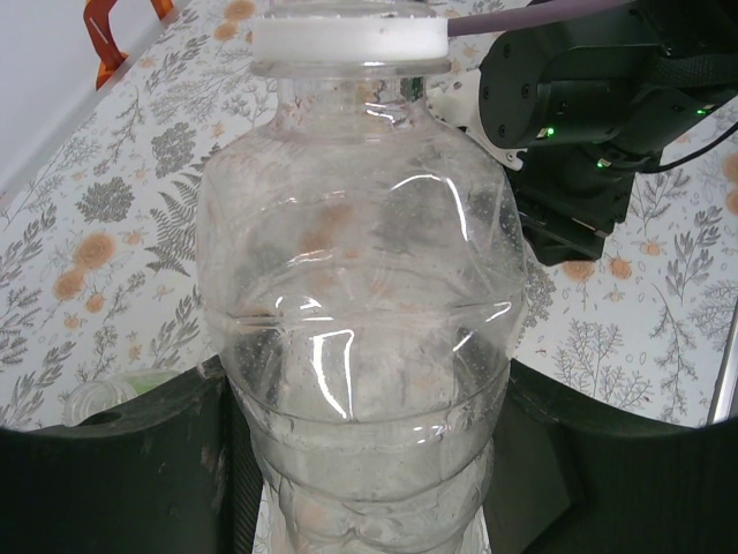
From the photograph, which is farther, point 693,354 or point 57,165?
point 57,165

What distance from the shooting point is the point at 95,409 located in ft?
0.805

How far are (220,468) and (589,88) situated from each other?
8.72 inches

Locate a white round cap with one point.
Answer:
(346, 35)

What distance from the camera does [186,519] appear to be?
3.09 inches

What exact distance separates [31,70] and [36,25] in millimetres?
47

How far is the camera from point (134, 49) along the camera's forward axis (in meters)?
0.585

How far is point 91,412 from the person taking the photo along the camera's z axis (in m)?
0.245

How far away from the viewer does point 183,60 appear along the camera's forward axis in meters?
0.555

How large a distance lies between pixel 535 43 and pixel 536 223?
0.491 ft

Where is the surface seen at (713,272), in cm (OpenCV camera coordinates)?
(31.9, -0.5, 40.9)

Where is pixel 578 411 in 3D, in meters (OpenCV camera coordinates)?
(0.037, 0.023, 0.078)

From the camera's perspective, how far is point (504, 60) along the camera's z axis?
226mm

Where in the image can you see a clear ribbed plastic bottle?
(358, 266)

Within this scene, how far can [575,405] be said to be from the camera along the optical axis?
81 mm

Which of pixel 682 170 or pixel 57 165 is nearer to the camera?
pixel 682 170

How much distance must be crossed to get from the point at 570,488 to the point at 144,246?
0.475 metres

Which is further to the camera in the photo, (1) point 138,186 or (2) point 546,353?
(1) point 138,186

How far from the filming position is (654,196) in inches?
17.39
